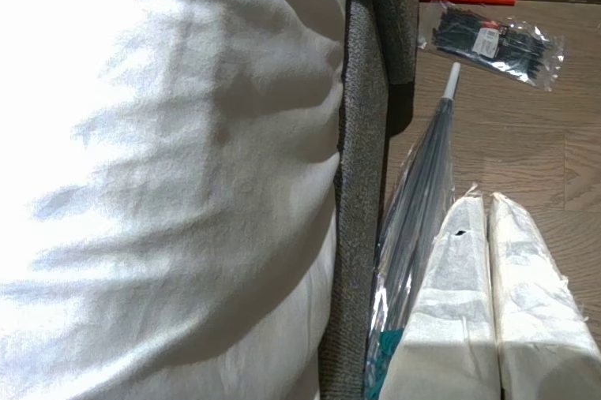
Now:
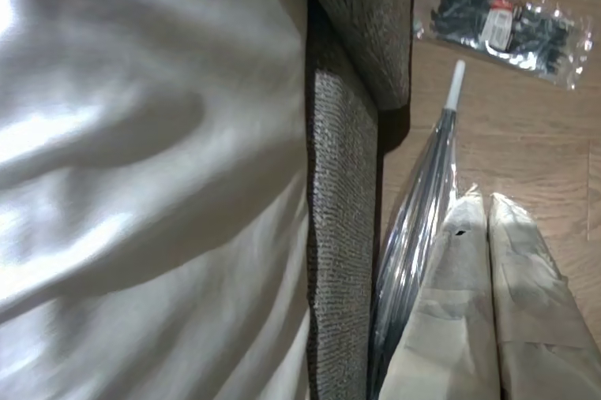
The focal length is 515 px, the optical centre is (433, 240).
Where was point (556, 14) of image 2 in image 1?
[535, 32]
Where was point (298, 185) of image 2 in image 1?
[338, 53]
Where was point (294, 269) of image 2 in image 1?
[333, 100]
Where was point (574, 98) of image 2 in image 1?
[551, 97]
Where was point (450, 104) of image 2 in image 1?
[447, 94]
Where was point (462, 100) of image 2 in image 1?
[457, 95]
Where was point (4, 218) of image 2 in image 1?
out of view
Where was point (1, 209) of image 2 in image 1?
out of view
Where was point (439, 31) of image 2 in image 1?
[439, 44]
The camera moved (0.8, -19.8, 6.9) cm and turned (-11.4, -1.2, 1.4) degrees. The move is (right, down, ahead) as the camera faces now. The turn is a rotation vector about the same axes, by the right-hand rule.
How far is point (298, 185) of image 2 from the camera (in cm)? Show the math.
In image 1: (338, 53)
Lens distortion: small
Without the rotation = (338, 53) rotated by (11.4, 1.2, -1.4) degrees = (334, -70)
Disparity in y = -70 - 185 = -255 px
Pixels from centre = -70 - 240 = -310 px
Depth = (focal length * move down - pixels from centre * move ahead) / disparity = (515 * (-19.8) - (-310) * 6.9) / (-255) = (-10197 - (-2139)) / (-255) = -8058 / (-255) = 31.6 cm
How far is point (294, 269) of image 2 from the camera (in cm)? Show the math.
In image 1: (333, 100)
Lens distortion: small
Without the rotation = (333, 100) rotated by (11.4, 1.2, -1.4) degrees = (332, -14)
Disparity in y = -14 - 269 = -283 px
Pixels from centre = -14 - 240 = -254 px
Depth = (focal length * move down - pixels from centre * move ahead) / disparity = (515 * (-19.8) - (-254) * 6.9) / (-283) = (-10197 - (-1752.6)) / (-283) = -8444.4 / (-283) = 29.8 cm
